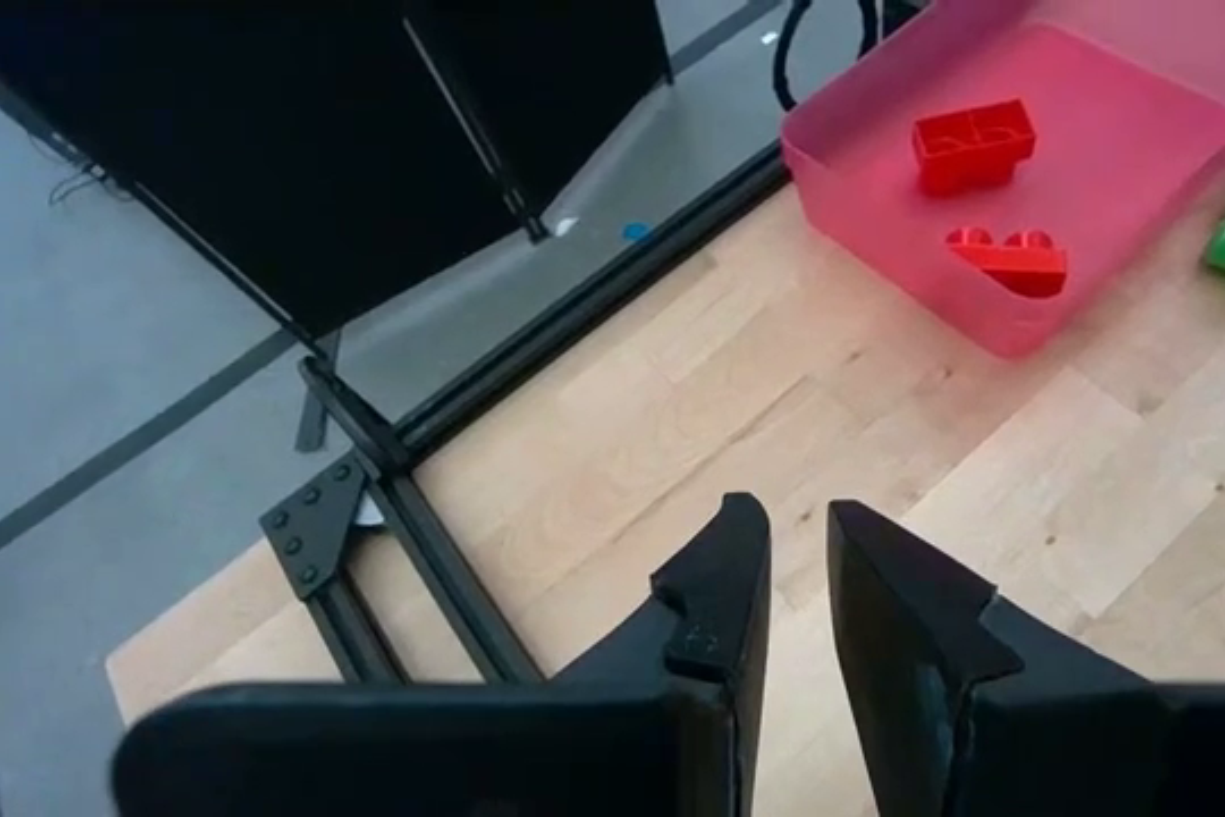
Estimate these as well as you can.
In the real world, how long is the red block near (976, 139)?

2.7 inches

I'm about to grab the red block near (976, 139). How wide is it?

1.8 inches

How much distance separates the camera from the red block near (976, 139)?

17.0 inches

